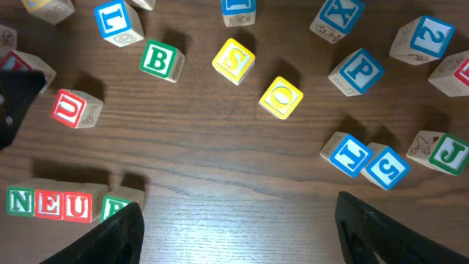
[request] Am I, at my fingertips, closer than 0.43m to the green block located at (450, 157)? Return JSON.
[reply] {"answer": true}
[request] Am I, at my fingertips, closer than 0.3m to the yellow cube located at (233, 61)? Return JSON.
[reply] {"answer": true}
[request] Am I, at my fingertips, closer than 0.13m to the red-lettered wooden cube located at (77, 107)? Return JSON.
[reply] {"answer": false}
